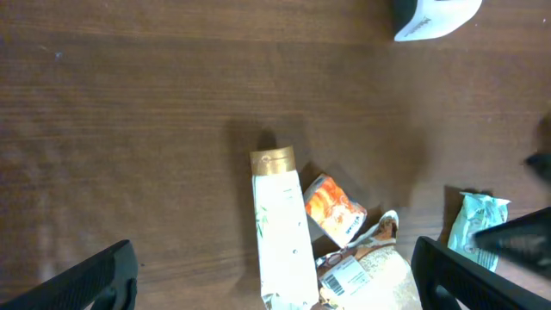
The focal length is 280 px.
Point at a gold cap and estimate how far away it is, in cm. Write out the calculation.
Position in the image: (272, 162)
Opposite edges: (251, 164), (293, 158)
Size in the image = √((293 - 251)² + (164 - 158)²) = 42 px
Physical size ≈ 4.4 cm
Distance from the camera = focal length · physical size / size in the image = 280 · 4.4 / 42 = 29.3 cm
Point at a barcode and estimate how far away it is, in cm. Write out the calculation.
Position in the image: (331, 282)
Opposite edges: (328, 277), (341, 294)
Size in the image = √((341 - 328)² + (294 - 277)²) = 21 px
Physical size ≈ 2.3 cm
Distance from the camera = focal length · physical size / size in the image = 280 · 2.3 / 21 = 30.7 cm
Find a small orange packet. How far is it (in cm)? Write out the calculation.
Position in the image: (337, 213)
Opposite edges: (309, 188), (357, 232)
Size in the image = √((357 - 309)² + (232 - 188)²) = 65 px
Physical size ≈ 7.9 cm
Distance from the camera = focal length · physical size / size in the image = 280 · 7.9 / 65 = 34.0 cm
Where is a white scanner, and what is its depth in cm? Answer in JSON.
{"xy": [427, 18], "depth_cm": 31.6}
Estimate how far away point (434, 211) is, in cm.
39.0
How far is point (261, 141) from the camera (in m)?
0.33
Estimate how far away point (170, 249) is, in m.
0.31
